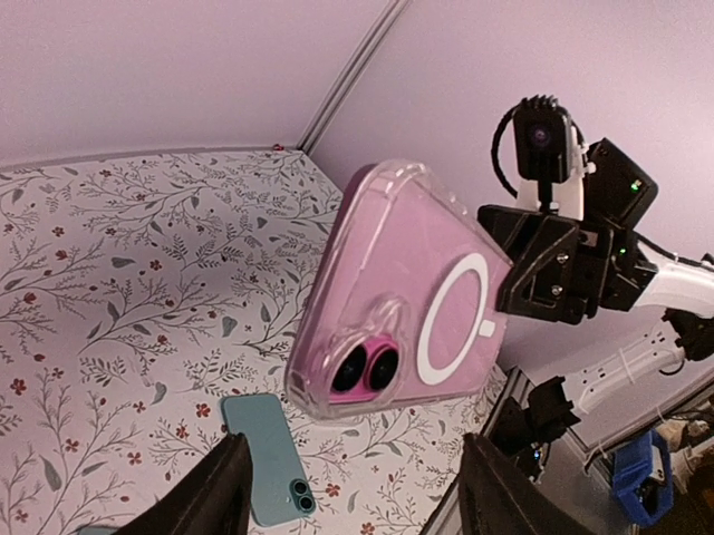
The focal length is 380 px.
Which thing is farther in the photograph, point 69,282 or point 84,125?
point 84,125

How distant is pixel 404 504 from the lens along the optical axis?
40.4cm

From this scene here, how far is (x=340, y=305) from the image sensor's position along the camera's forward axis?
0.310ft

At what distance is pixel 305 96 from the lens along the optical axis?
0.798 metres

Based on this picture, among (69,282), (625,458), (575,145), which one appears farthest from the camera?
(625,458)

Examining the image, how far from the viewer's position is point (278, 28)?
1.942ft

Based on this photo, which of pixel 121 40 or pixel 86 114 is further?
pixel 86 114

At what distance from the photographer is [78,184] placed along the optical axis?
44.6cm

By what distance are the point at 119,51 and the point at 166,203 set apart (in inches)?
9.65

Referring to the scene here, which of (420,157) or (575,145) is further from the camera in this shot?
(420,157)

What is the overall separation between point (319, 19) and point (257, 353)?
615 millimetres

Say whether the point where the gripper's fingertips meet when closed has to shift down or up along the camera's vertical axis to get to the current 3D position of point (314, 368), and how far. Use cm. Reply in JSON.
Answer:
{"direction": "up", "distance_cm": 2.5}

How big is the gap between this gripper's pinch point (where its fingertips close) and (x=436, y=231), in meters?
0.070

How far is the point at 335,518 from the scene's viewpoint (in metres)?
0.350

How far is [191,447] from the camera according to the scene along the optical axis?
32.5 centimetres

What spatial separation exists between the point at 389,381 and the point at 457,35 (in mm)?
777

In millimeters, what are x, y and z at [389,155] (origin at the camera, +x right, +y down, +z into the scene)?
(82, -239, 827)

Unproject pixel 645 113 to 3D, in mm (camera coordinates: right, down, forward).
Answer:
(525, -268, 509)

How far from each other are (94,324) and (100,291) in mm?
47

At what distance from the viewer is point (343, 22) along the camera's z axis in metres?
0.682

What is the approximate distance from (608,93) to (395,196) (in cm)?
70.0

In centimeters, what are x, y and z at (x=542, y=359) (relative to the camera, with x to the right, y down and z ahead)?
(40.6, 20.8, 73.0)

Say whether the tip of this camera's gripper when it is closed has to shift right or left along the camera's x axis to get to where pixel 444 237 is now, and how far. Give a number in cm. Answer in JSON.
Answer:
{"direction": "right", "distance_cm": 2.9}

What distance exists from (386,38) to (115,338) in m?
0.789

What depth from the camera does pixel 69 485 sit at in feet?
0.750

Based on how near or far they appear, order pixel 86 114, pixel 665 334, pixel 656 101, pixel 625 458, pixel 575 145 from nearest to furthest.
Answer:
pixel 575 145
pixel 665 334
pixel 86 114
pixel 656 101
pixel 625 458

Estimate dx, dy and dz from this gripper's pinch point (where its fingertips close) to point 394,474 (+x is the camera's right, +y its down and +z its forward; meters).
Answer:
(0.052, 0.218, 0.337)
